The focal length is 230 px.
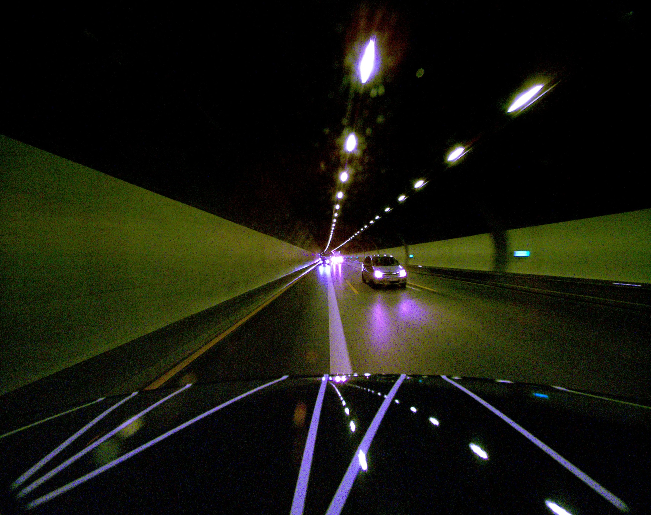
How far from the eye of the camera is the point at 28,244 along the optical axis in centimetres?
303

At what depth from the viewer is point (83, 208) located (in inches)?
145

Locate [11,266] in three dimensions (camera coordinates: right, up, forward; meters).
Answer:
(-3.96, -0.08, 2.87)

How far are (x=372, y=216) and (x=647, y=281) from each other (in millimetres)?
29611

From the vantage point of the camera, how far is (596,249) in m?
10.9

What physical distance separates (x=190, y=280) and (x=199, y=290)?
49 centimetres

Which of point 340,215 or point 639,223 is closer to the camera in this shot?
point 639,223

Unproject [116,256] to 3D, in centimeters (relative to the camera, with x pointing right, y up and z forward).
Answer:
(-396, 6, 430)

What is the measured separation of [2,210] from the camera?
2.79 metres

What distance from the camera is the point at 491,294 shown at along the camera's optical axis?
8849mm

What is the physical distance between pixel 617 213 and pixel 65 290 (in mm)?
17899

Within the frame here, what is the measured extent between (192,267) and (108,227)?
2688 millimetres

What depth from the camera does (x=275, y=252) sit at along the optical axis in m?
17.4

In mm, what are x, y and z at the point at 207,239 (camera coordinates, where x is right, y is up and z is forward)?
(-3865, 679, 7398)

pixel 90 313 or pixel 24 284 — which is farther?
pixel 90 313

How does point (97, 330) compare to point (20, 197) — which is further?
point (97, 330)

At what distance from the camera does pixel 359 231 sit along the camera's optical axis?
56182mm

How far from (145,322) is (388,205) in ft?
87.6

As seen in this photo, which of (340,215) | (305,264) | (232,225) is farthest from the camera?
(305,264)

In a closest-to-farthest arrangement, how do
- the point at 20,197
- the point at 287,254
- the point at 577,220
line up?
1. the point at 20,197
2. the point at 577,220
3. the point at 287,254

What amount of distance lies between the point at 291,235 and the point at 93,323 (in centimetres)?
1872

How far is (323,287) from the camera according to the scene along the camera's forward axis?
13.1 m

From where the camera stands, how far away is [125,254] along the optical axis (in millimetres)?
4490
